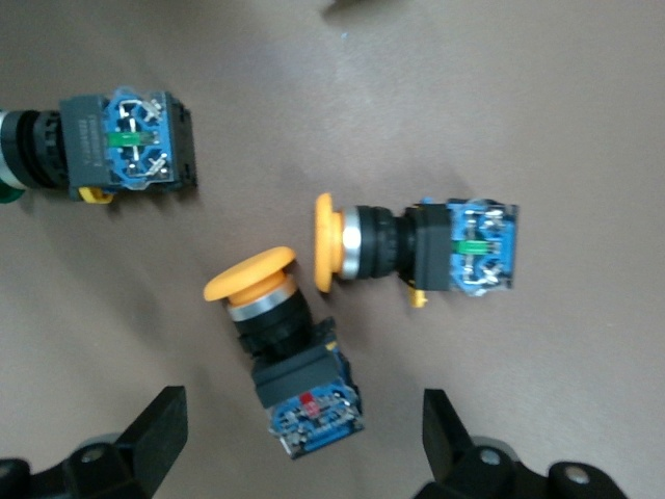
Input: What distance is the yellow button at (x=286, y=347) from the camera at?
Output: About 15.5 centimeters
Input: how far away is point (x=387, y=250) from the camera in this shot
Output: About 14.8 centimeters
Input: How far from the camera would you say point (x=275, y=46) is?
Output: About 16.8 centimeters
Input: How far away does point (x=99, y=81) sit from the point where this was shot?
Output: About 16.9 centimeters
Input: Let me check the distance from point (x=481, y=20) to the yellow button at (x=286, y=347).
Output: About 15.8 centimeters
